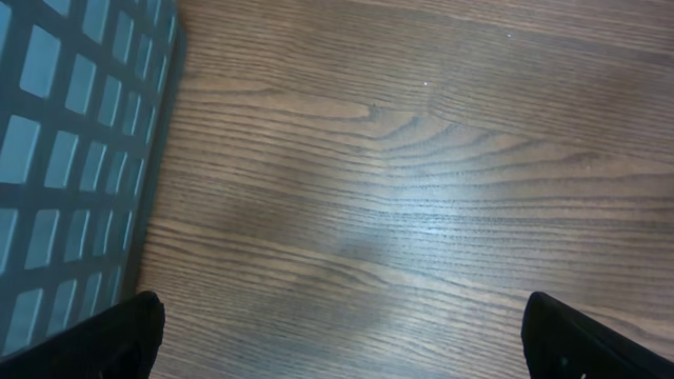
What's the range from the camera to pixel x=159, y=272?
Close to 26.9 cm.

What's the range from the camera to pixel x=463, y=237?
Close to 26.9 cm.

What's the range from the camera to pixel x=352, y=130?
Close to 27.9 cm.

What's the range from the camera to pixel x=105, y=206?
Close to 19.8 cm.

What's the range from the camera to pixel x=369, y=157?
Close to 27.6 cm.

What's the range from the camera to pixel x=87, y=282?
Close to 19.0 cm.

